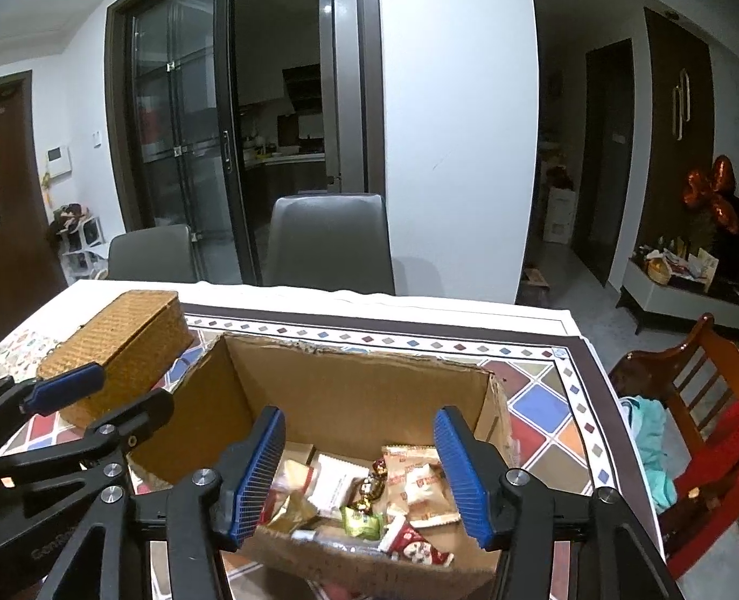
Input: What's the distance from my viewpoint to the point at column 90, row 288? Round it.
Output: ~76 cm
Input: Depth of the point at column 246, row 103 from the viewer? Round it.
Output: ~307 cm
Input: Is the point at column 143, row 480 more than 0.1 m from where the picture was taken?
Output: yes
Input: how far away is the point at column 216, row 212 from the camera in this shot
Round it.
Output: ~162 cm
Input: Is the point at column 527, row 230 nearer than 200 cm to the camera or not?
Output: yes
